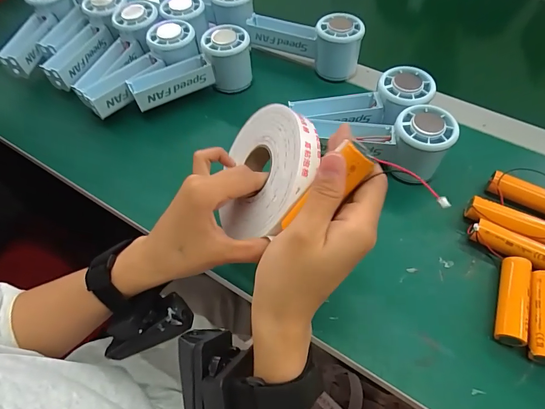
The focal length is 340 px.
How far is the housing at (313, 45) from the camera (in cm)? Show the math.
Edges: (246, 27), (360, 51)
Physical size ≈ 15.3 cm
Apparent size = √((360 - 246)² + (51 - 27)²) = 116 px
Depth = focal length × physical size / apparent size = 340 × 15.3 / 116 = 44.8 cm
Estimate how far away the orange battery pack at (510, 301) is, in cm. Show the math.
Edges: (515, 257), (509, 345)
Physical size ≈ 7.4 cm
Apparent size = √((515 - 509)² + (345 - 257)²) = 88 px
Depth = focal length × physical size / apparent size = 340 × 7.4 / 88 = 28.6 cm
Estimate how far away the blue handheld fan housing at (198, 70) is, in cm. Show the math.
Edges: (126, 80), (250, 54)
Physical size ≈ 15.4 cm
Apparent size = √((250 - 126)² + (80 - 54)²) = 127 px
Depth = focal length × physical size / apparent size = 340 × 15.4 / 127 = 41.2 cm
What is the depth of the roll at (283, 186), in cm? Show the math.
Edges: (302, 115), (226, 234)
Physical size ≈ 11.1 cm
Apparent size = √((302 - 226)² + (234 - 115)²) = 141 px
Depth = focal length × physical size / apparent size = 340 × 11.1 / 141 = 26.8 cm
